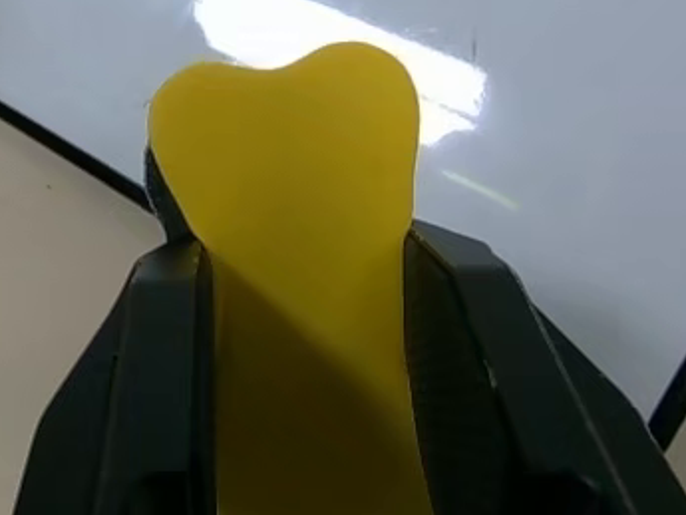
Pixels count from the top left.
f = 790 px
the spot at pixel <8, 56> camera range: 8.9 inches.
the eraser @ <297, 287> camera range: 3.7 inches.
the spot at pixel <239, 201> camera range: 3.6 inches.
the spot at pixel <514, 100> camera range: 7.3 inches.
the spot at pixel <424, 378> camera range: 3.5 inches.
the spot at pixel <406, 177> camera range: 3.9 inches.
